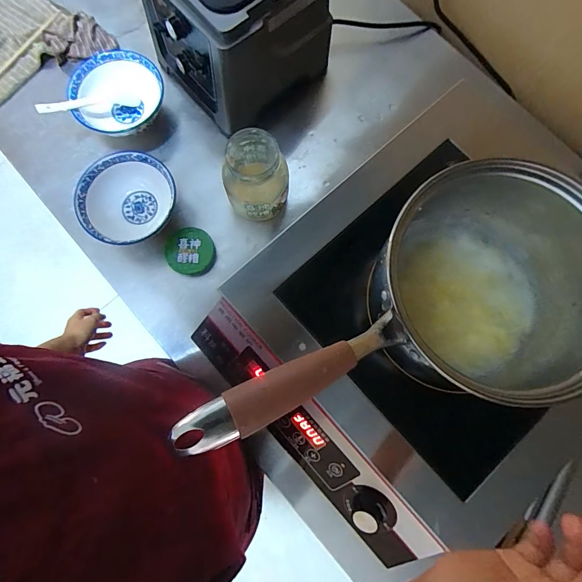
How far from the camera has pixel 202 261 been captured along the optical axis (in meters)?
0.588

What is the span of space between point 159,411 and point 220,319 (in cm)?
17.3

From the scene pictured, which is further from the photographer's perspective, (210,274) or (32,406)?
(210,274)

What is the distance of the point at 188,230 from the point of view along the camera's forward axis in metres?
0.592

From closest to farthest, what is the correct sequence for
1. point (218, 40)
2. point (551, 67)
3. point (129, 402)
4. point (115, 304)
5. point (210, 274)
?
point (129, 402)
point (218, 40)
point (210, 274)
point (551, 67)
point (115, 304)

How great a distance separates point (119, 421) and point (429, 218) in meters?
0.359

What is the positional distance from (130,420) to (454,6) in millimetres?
870

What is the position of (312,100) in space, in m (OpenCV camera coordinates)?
(0.041, -0.361, 0.657)

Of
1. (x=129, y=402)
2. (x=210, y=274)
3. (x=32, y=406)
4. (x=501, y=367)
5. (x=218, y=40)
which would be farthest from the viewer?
(x=210, y=274)

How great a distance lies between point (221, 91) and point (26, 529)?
60.7cm

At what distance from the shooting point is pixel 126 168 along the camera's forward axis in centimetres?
58.8

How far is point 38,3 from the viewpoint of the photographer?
26.50 inches

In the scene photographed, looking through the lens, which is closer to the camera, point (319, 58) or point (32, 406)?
point (32, 406)

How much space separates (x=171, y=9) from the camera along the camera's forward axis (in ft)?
1.679

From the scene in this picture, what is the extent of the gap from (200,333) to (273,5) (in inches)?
18.44

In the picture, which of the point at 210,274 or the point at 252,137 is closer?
the point at 252,137

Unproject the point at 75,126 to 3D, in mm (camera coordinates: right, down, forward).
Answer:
(-390, -298, 628)

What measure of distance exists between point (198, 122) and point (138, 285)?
0.320 metres

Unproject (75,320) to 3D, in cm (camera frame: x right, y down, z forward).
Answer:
(-39.2, 5.4, 63.1)

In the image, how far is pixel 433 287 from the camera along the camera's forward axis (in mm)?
383

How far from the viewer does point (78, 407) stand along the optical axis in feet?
0.818

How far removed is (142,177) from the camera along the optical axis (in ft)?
1.968

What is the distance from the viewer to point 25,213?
1422 millimetres
